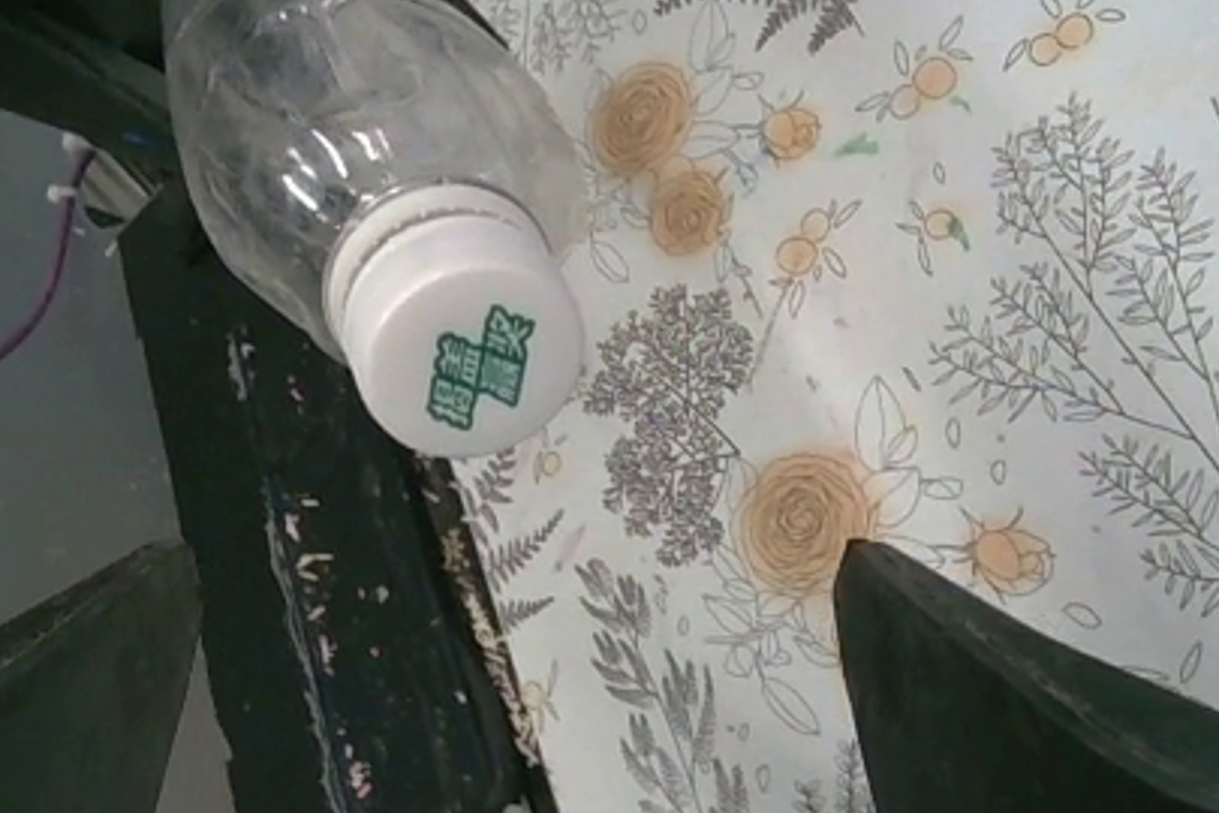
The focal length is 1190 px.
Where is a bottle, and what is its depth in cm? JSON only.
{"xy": [383, 173], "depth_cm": 16.6}
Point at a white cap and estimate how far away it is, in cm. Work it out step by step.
Location: (449, 302)
Opposite edges: (395, 195), (513, 443)
Span in the image = √((513 - 395)² + (443 - 195)²) = 275 px
Real span ≈ 3.5 cm
Distance from the camera = focal length · real span / span in the image = 1190 · 3.5 / 275 = 15.1 cm
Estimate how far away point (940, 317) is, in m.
0.31
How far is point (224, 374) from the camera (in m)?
0.50
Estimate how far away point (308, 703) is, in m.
0.43
